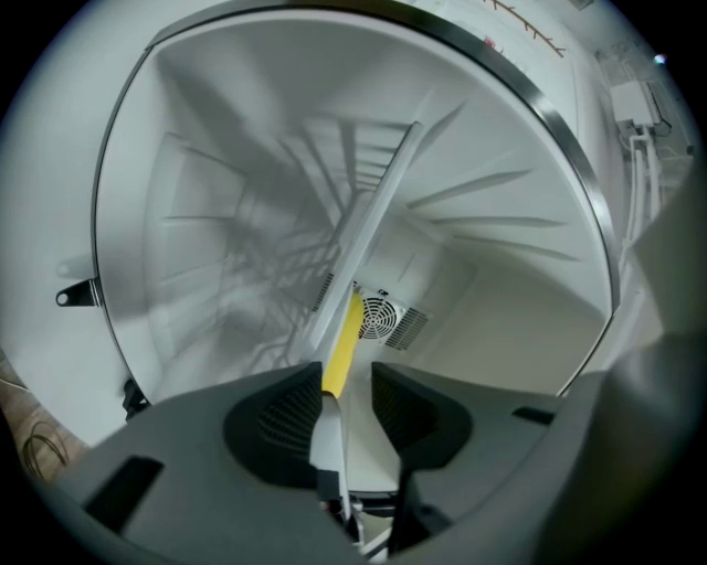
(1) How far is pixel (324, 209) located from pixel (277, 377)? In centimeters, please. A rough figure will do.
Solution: 22 cm
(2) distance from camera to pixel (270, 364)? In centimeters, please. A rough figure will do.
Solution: 29 cm
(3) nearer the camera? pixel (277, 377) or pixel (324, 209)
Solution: pixel (277, 377)
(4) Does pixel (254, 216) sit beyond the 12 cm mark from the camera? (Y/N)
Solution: Y
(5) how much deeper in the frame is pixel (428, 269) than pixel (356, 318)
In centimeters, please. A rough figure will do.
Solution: 5 cm
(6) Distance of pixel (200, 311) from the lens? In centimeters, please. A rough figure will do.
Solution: 20 cm
